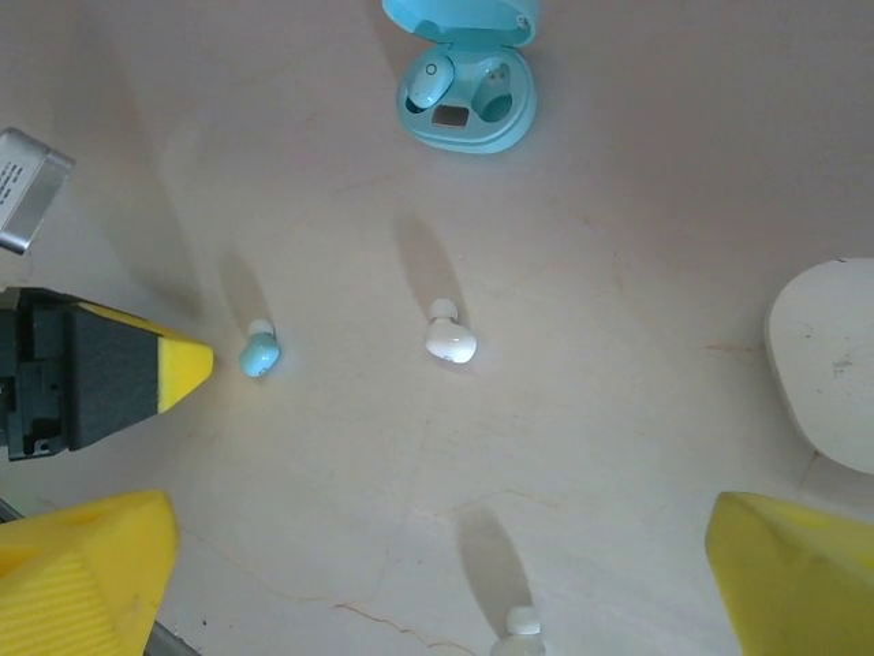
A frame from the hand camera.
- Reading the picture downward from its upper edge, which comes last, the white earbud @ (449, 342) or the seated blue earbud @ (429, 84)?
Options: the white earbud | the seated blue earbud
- the white earbud
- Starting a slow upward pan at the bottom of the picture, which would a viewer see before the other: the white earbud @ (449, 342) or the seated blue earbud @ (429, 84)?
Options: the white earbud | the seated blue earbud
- the white earbud
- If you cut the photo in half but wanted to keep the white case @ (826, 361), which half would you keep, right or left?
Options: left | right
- right
